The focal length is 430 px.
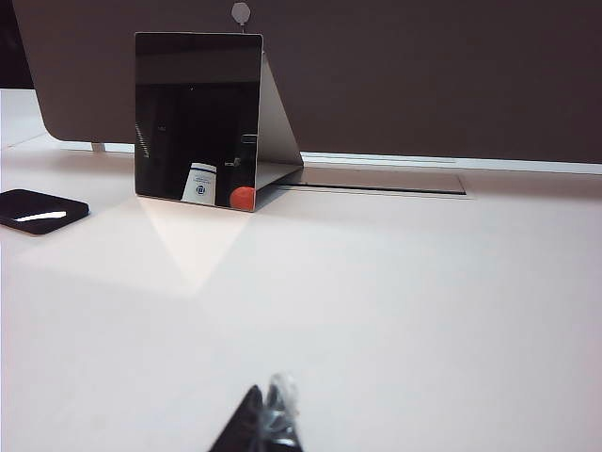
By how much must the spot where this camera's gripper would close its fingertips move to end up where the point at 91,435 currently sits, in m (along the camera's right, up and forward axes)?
(-0.129, -0.098, 0.181)

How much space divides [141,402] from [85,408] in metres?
0.038

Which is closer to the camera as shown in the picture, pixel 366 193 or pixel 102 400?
pixel 102 400

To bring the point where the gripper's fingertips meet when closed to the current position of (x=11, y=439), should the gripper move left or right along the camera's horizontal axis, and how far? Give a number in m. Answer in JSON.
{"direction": "left", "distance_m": 0.180}

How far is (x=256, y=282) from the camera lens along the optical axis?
0.437m

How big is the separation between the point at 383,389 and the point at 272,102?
0.433m

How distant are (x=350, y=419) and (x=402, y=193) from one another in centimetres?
43.2

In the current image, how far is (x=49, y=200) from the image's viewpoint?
1.989ft

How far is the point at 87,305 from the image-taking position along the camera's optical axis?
402 millimetres

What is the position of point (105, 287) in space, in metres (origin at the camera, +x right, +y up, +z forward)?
(-0.200, -0.063, 0.428)

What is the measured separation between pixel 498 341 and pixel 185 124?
0.478 m

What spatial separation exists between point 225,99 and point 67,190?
0.299 metres

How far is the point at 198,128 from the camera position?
60.4 centimetres

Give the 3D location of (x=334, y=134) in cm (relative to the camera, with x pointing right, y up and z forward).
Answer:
(5.1, 16.4, 77.6)

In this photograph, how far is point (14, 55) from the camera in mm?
1886

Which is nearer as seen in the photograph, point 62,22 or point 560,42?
point 560,42

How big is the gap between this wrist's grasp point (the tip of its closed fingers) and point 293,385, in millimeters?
233

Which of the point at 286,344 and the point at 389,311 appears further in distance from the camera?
the point at 389,311

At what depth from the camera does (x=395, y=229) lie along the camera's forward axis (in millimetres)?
550

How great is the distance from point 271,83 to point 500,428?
48.6cm

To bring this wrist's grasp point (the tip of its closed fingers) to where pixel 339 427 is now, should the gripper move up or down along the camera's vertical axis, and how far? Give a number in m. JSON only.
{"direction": "down", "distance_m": 0.096}

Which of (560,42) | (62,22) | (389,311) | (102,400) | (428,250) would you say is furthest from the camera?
(62,22)

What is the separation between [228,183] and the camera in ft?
1.978

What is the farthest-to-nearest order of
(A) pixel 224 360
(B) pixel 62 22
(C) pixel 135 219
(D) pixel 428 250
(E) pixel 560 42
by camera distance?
1. (B) pixel 62 22
2. (E) pixel 560 42
3. (C) pixel 135 219
4. (D) pixel 428 250
5. (A) pixel 224 360

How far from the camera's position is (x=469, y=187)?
686mm

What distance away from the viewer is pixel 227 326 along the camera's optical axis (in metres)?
0.374

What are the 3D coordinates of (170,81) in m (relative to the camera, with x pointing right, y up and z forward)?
(-0.190, 0.200, 0.602)
